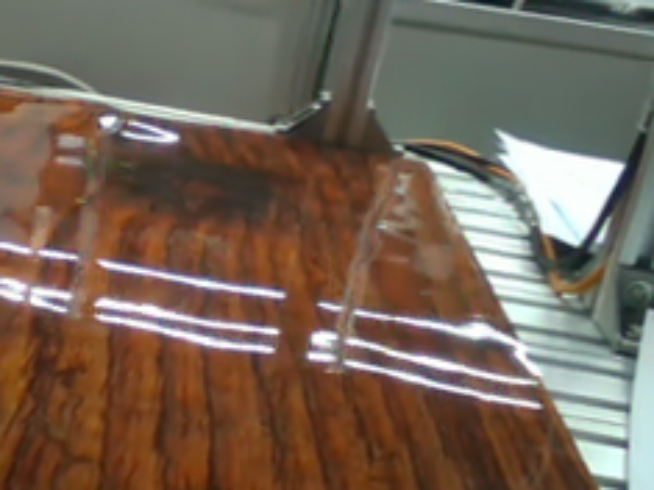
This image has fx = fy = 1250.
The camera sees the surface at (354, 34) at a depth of 96.6 cm.
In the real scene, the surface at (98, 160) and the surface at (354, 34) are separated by 25.0 cm, point to point.
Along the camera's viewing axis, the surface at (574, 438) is 57.6 cm out.
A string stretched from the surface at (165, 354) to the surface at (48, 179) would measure 23.4 cm.
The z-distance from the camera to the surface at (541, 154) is 106.3 cm.
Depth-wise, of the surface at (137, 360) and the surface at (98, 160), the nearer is the surface at (137, 360).
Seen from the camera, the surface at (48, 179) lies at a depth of 75.3 cm.
